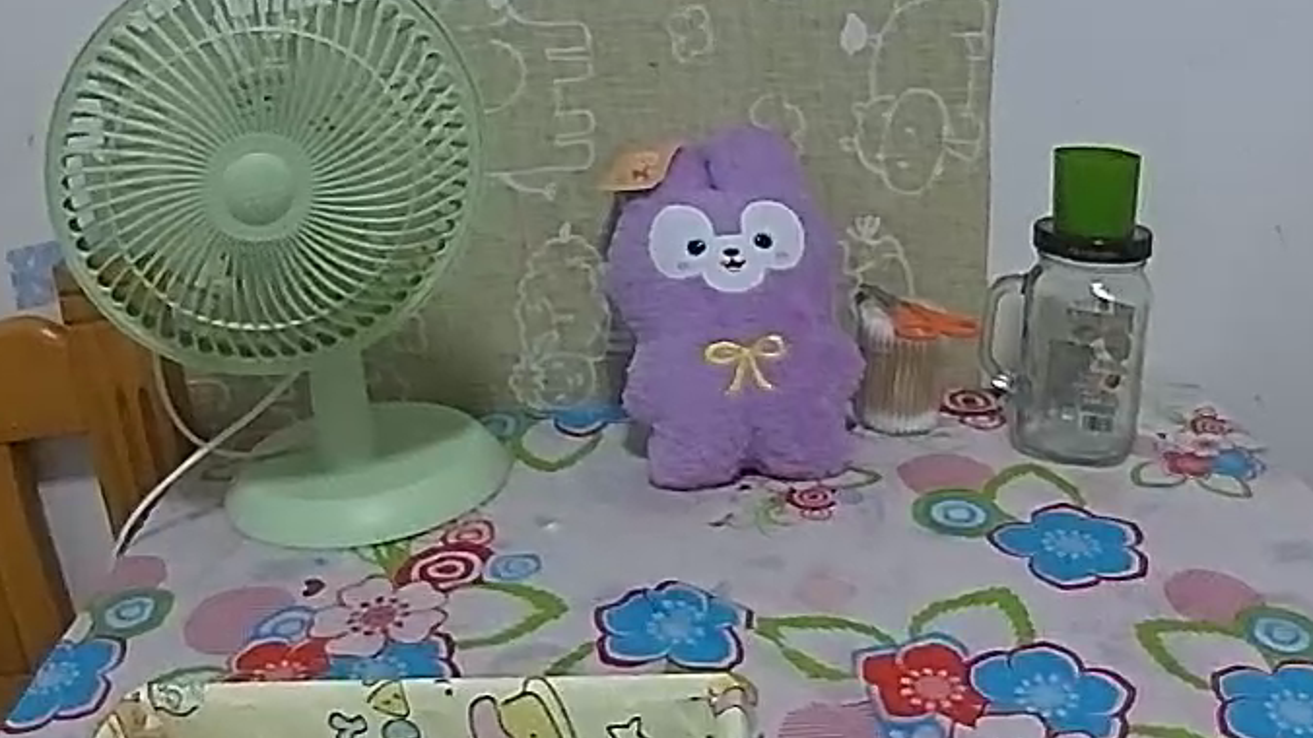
Q1. Suppose a toss meant for the green lid hit the green fan instead. Did it go wide to the left or right of the target, as seen by the camera?
A1. left

Q2. Which vertical rule-of-thirds line is the green lid farther from: right or left?
A2. left

Q3. If I'm facing the camera, should I look to my left or right of the purple plush toy to find the green fan?
A3. right

Q4. Turn the image a quarter turn counterclockwise. Which of the purple plush toy or the green fan would then be further right?
A4. the purple plush toy

